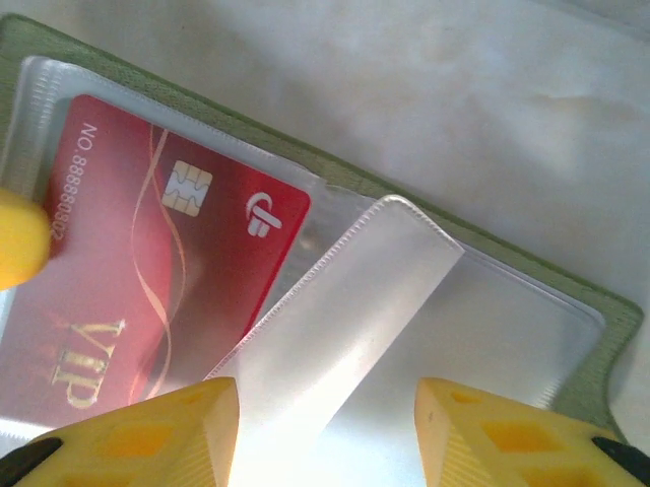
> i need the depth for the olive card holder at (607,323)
I'd say 94 mm.
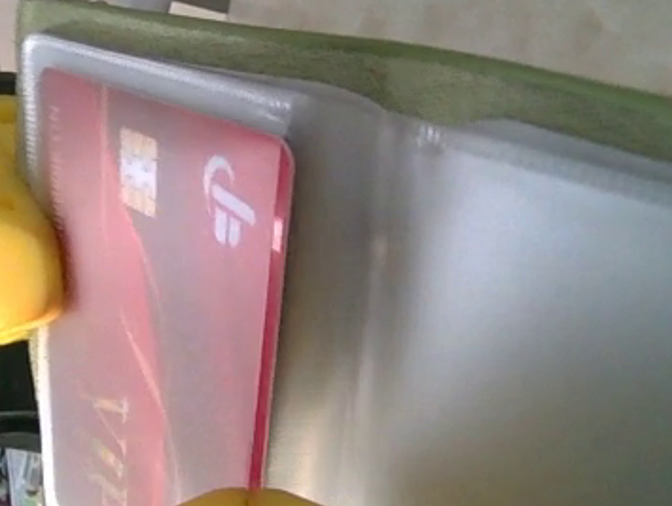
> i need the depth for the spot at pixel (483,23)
I'd say 284 mm.
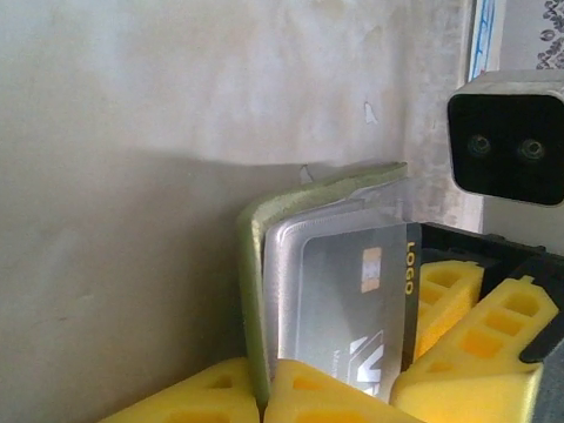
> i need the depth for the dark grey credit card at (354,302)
I'd say 107 mm.
